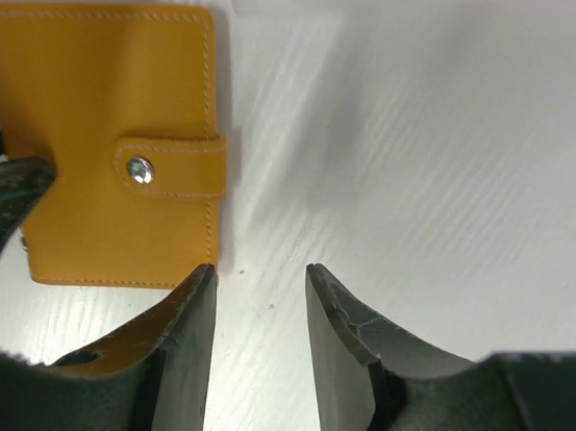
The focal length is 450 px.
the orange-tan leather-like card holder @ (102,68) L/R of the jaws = left
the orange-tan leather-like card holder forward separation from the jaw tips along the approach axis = 2 inches
